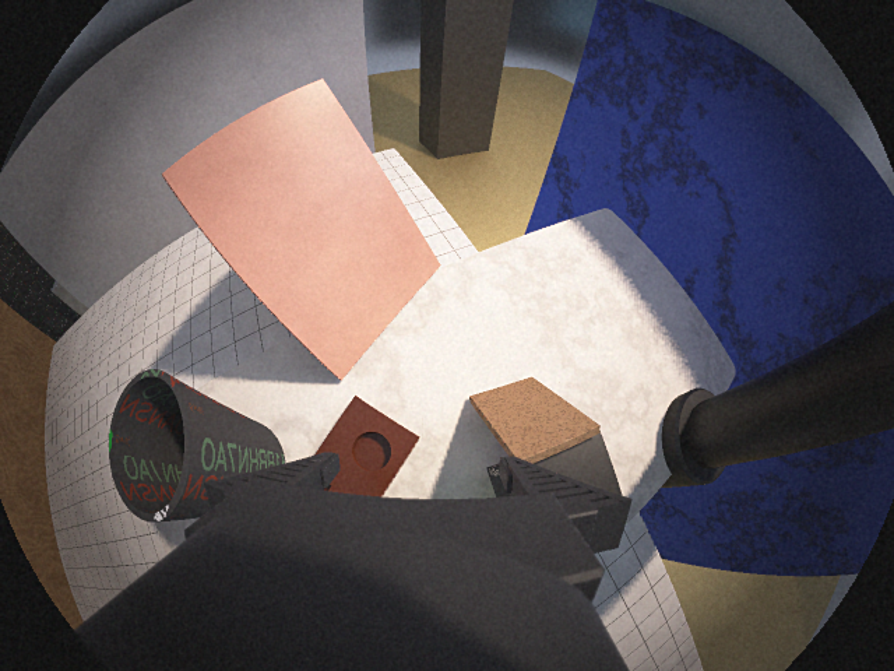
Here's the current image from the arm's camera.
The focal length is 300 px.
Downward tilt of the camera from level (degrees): 64
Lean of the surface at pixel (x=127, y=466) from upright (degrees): 1
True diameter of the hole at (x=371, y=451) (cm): 2.7
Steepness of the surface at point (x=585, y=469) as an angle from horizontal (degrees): 0
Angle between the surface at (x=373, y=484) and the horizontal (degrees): 0
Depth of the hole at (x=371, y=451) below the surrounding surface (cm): 0.8
